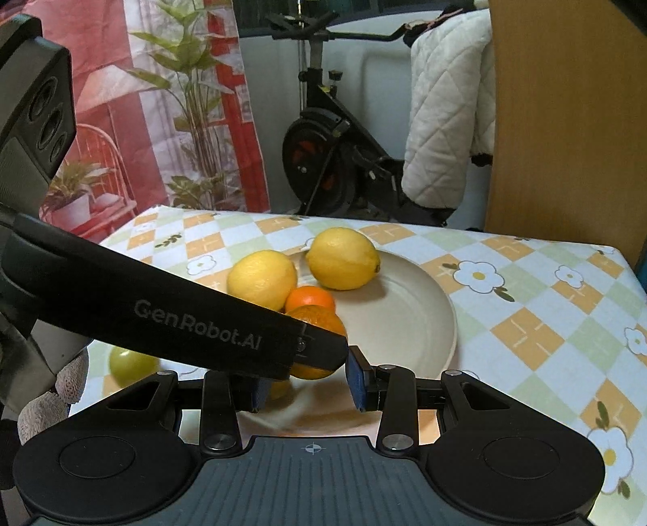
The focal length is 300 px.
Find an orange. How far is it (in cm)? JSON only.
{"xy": [308, 294], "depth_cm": 23.4}
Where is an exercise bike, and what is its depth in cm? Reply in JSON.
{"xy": [340, 172], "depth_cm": 114.3}
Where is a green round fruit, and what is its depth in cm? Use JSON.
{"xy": [129, 366], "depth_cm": 19.6}
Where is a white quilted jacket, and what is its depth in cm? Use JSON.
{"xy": [452, 57], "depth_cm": 44.3}
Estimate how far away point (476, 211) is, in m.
1.040
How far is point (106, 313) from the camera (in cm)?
5.4
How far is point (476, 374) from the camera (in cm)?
19.1
